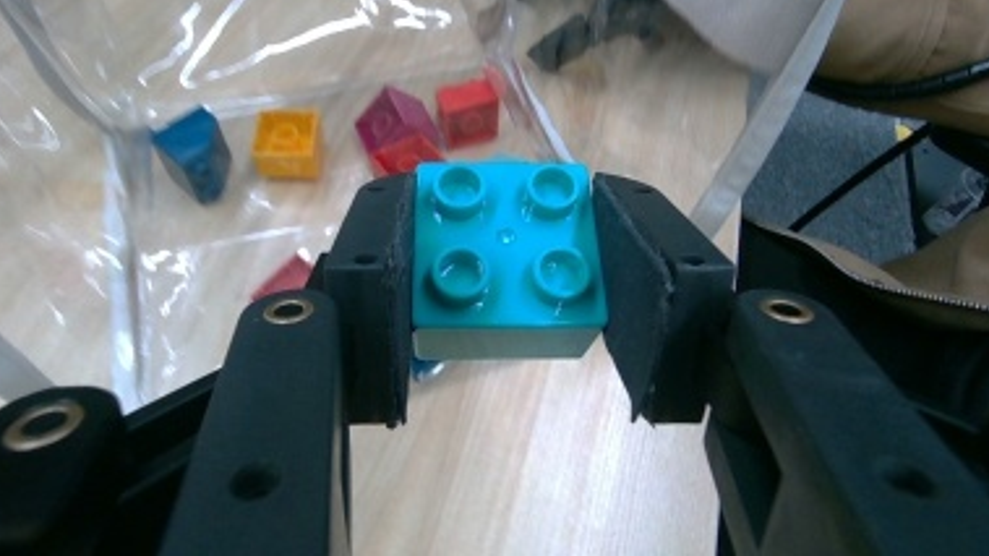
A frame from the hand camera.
<question>In the camera's view, should the gripper head right or left to get from the teal brick seen at [510, 264] to the orange brick seen at [285, 142]?
a: left b: right</question>
<answer>a</answer>
<question>If the blue brick seen at [194, 152] were moved to the other side of the magenta brick seen at [392, 126], which way would it travel in the picture, left or right?
a: left b: right</question>
<answer>b</answer>
<question>If the photo is cropped starting at the upper edge, would the teal brick seen at [510, 264] be removed before the magenta brick seen at [392, 126]?
a: no b: yes</question>
<answer>a</answer>
<question>If the blue brick seen at [194, 152] and the red brick seen at [468, 110] exchange spots in this image, where does the red brick seen at [468, 110] sit relative to the blue brick seen at [194, 152], left or right?
a: right b: left</question>
<answer>b</answer>
<question>Which border of the image, right or left, is nearer to the orange brick seen at [285, 142]?
a: right b: left</question>
<answer>b</answer>
<question>If the blue brick seen at [194, 152] and the teal brick seen at [510, 264] were towed in a line straight toward the camera, would the teal brick seen at [510, 264] be in front?
a: yes b: no</question>
<answer>a</answer>
